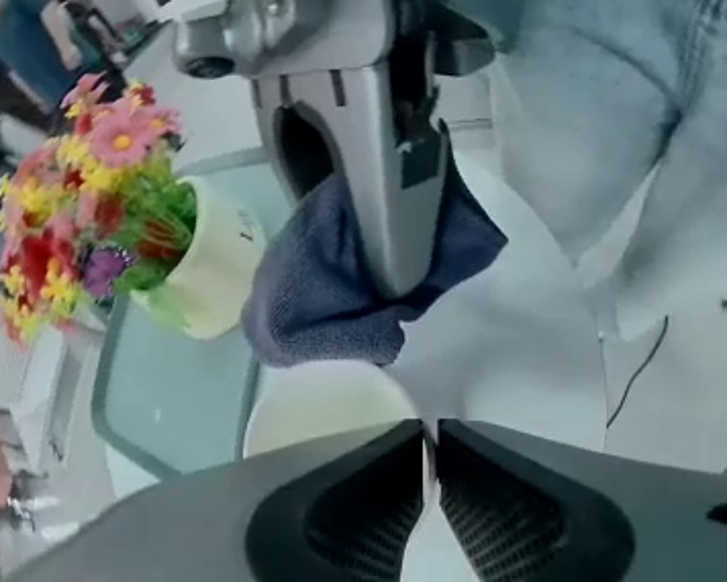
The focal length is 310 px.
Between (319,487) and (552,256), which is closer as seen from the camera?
(319,487)

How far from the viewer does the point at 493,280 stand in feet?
0.648

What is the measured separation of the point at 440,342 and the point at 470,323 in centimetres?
2.4

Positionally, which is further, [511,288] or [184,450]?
[184,450]

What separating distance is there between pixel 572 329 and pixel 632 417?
2.343ft

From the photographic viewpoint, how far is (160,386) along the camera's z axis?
0.916 ft

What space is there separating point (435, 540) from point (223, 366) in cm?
20.5

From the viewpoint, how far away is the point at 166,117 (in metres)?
0.166

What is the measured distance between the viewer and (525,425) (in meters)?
0.160

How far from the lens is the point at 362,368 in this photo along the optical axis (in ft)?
0.430

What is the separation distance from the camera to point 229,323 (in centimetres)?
24.6

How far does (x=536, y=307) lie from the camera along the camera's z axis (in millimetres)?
180

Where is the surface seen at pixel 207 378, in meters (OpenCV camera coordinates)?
(-0.136, 0.076, 0.259)

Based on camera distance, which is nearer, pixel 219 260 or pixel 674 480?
pixel 674 480

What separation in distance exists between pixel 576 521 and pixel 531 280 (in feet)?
0.564

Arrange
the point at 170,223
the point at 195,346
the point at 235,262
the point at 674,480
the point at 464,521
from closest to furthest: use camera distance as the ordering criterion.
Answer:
the point at 674,480
the point at 464,521
the point at 170,223
the point at 235,262
the point at 195,346

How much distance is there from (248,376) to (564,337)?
0.223 meters

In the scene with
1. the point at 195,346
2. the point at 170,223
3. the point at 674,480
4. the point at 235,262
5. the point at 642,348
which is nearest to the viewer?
the point at 674,480

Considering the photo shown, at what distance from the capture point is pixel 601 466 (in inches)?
2.14

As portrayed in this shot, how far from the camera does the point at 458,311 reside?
200 millimetres

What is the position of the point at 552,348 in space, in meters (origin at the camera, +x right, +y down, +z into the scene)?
(0.116, 0.038, 0.168)

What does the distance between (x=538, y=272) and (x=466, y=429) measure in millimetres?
136

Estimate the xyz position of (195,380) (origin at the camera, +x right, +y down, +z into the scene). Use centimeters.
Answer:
(-15.1, 8.0, 26.4)
